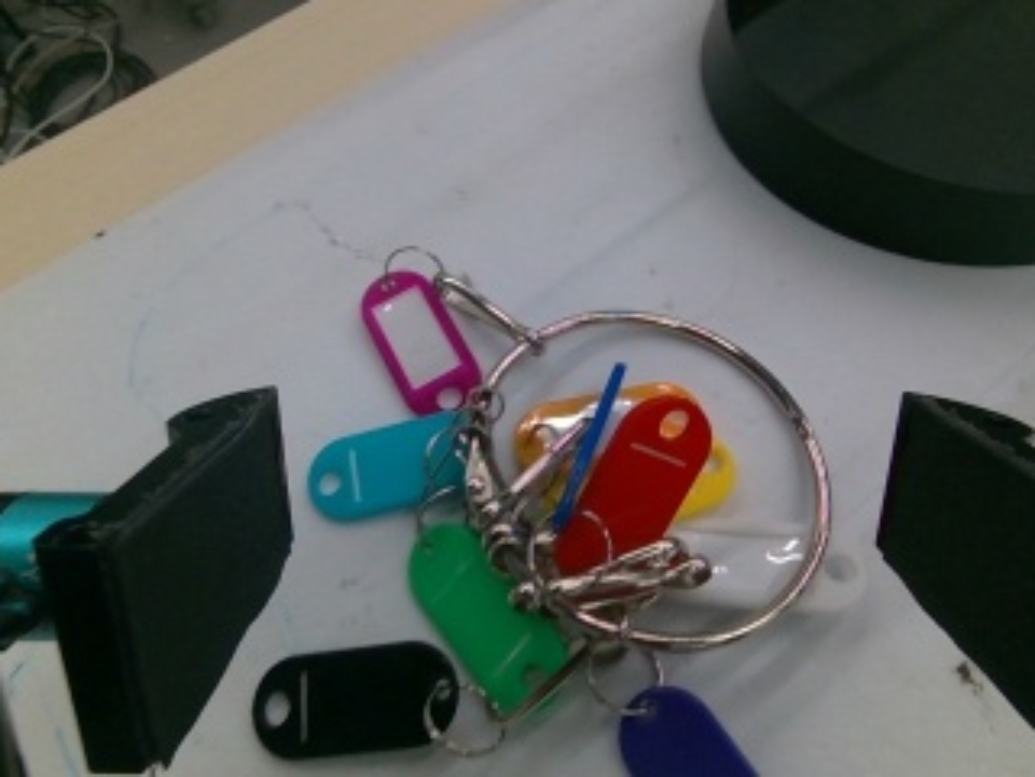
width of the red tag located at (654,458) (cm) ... 1.9
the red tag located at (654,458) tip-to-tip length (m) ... 0.042
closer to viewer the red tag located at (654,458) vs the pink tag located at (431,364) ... red tag
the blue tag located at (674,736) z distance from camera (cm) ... 14.8
